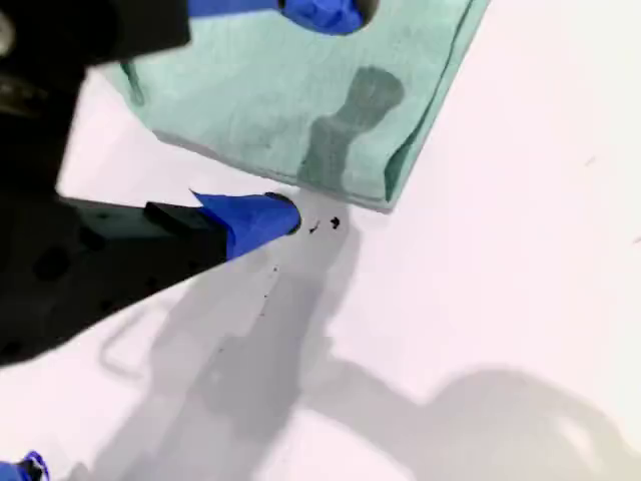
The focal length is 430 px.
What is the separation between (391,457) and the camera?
110 mm

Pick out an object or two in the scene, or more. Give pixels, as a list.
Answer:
- t-shirt (241, 90)

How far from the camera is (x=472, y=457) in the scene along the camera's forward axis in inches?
4.05

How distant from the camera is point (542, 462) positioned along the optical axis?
0.097 meters
